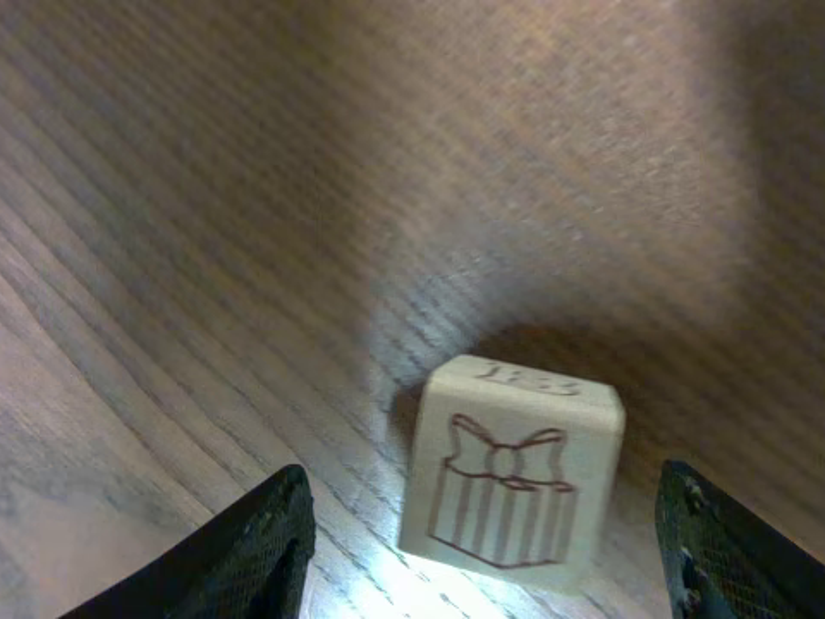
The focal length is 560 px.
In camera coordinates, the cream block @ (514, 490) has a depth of 8.8 cm.
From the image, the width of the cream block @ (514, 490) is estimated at 3.2 cm.
